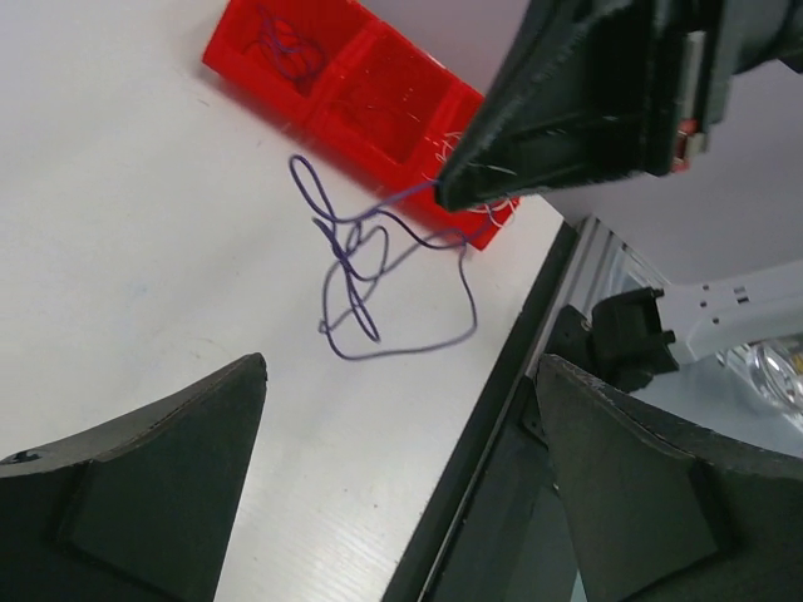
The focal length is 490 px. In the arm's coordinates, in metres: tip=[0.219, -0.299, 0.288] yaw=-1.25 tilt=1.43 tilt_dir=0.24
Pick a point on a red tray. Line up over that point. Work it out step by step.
Red tray: pixel (333, 69)
Spot straight below the gripper: (224, 497)
Gap right in the image: about 0.020 m
Gap up in the image: about 0.403 m
Image right, in the arm's axes = (cos(yaw), sin(yaw)) = (cos(-1.25), sin(-1.25)) = (0.315, -0.949)
Image up, in the arm's axes = (-sin(yaw), cos(yaw)) = (0.949, 0.315)
Move = gap right * image right + gap up * image up = 0.020 * (0.315, -0.949) + 0.403 * (0.949, 0.315) = (0.389, 0.108) m
New position = tip + move = (0.219, -0.299) + (0.389, 0.108) = (0.608, -0.191) m
Distance to move = sqrt(0.389^2 + 0.108^2) = 0.404 m
Lined up already (within 0.02 m)? 0.404 >= 0.02, so no
